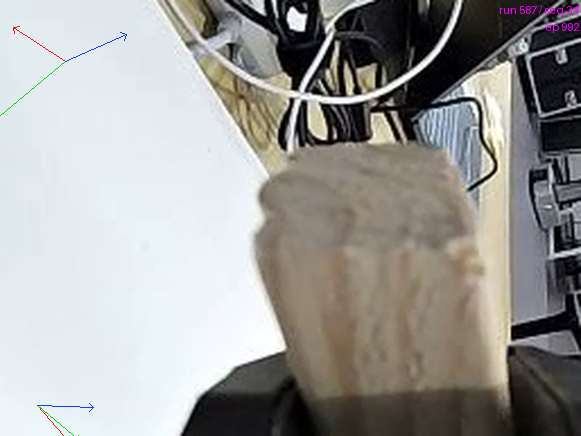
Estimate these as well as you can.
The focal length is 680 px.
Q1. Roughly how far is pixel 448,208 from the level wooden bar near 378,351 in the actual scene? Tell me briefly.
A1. 0.7 inches

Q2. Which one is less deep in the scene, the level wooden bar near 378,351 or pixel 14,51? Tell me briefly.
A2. The level wooden bar near 378,351, I think.

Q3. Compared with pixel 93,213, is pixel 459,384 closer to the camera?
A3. Yep

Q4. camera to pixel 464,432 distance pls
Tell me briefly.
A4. Roughly 3.0 inches.

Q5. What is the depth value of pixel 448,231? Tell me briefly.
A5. Pixel 448,231 sits about 2.8 inches away.

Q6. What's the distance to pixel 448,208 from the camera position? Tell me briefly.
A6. The camera is 3.0 inches from pixel 448,208.

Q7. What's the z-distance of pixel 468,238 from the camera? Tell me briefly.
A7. 2.8 inches or so.

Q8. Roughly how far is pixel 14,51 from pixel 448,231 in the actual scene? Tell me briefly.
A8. roughly 11.0 inches

